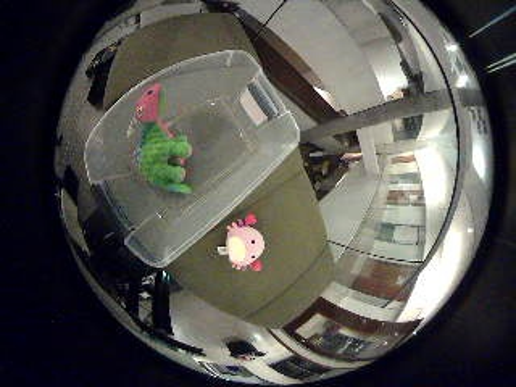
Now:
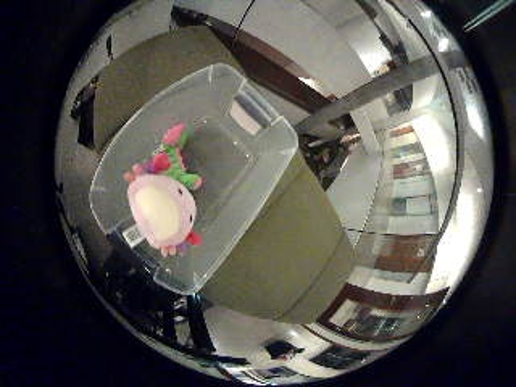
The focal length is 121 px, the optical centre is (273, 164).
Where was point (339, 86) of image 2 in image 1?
[351, 102]
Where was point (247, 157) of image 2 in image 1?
[247, 144]
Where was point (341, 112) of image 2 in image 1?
[348, 128]
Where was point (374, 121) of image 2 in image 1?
[379, 144]
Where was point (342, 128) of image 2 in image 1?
[346, 144]
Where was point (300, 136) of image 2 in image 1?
[303, 144]
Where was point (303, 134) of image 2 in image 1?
[307, 143]
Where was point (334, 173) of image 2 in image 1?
[329, 187]
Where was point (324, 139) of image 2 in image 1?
[326, 152]
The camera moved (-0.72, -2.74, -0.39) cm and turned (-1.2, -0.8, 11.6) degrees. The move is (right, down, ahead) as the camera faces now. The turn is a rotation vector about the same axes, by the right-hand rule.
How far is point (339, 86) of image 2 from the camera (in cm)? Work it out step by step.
Match in image 1: (351, 102)
Lens distortion: too large to triangulate
Depth by eye ≈ 325.8 cm
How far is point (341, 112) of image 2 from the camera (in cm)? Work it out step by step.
Match in image 1: (348, 128)
Lens distortion: too large to triangulate
Depth by eye ≈ 394.5 cm
